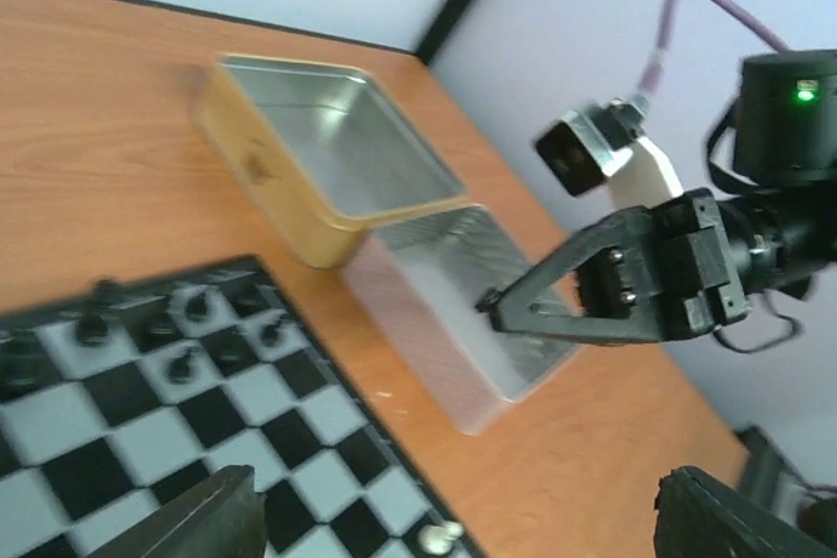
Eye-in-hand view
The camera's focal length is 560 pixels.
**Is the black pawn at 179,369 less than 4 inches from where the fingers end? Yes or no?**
no

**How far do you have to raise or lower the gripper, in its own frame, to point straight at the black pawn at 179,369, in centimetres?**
In the gripper's own frame, the vertical correction needed to align with the black pawn at 179,369 is 8.7 centimetres down.

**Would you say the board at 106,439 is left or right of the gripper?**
In this image, the board at 106,439 sits on the gripper's left.

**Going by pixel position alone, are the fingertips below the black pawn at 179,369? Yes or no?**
Yes.

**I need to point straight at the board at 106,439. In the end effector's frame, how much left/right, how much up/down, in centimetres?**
The sideways and vertical offset from the gripper's axis to the board at 106,439 is 16.5 centimetres left and 9.7 centimetres down.

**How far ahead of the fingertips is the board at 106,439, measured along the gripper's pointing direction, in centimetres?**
Ignoring sideways offset, the board at 106,439 is ahead of the fingertips along the gripper's axis by 13.4 centimetres.

